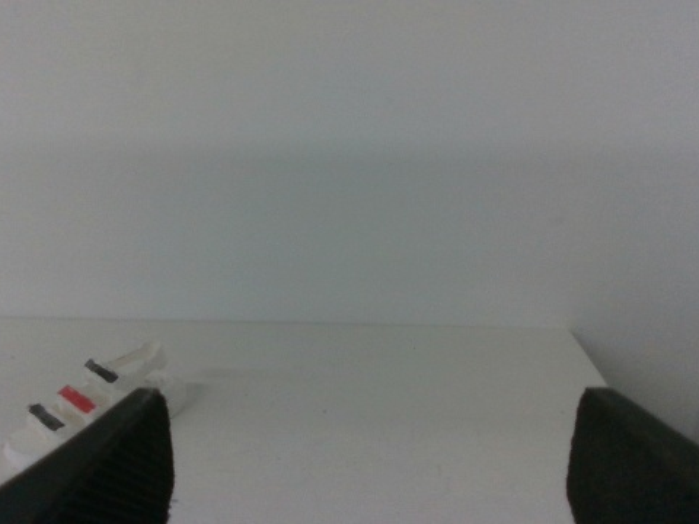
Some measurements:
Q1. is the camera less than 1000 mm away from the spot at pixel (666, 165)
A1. Yes.

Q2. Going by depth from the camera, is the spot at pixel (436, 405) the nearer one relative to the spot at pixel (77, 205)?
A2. Yes.

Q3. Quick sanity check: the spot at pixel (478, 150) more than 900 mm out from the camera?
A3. No.

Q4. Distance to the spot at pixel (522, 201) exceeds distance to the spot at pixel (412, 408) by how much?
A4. About 109 mm.

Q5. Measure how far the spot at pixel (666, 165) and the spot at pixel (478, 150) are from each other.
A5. About 170 mm.

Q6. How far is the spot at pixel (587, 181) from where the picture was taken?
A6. About 616 mm.

